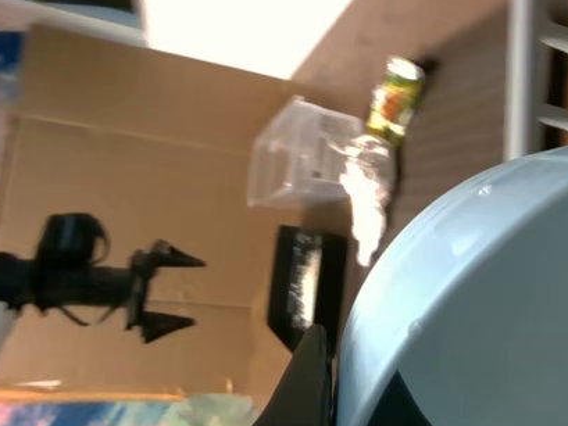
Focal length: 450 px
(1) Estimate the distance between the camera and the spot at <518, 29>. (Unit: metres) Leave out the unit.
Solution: 0.186
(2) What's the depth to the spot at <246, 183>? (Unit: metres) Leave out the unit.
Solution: 1.191
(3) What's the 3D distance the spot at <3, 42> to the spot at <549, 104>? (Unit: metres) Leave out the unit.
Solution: 1.232
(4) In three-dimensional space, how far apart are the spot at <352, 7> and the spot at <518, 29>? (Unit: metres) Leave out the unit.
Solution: 0.619
